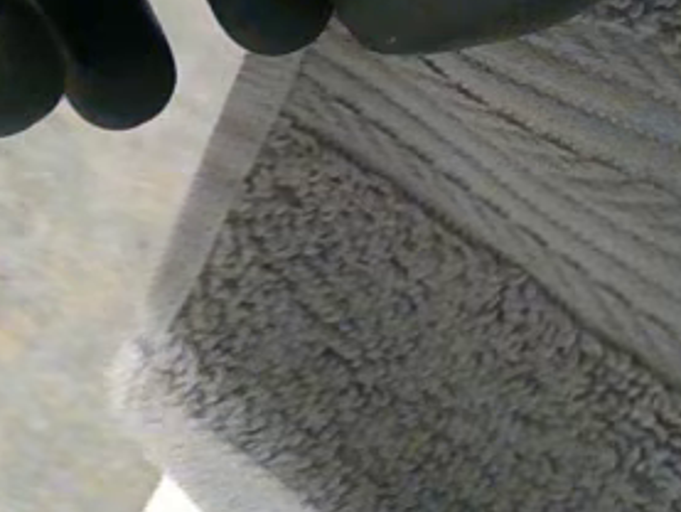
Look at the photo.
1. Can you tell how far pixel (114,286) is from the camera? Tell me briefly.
667 mm or so.
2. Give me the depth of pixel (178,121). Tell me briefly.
674 mm, roughly.
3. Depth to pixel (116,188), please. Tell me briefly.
Roughly 662 mm.
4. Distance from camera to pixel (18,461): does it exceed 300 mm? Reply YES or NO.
YES
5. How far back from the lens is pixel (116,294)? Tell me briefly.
Somewhere near 669 mm.
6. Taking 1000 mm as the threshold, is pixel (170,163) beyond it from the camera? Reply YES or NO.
NO
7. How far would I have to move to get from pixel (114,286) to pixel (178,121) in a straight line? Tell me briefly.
~124 mm
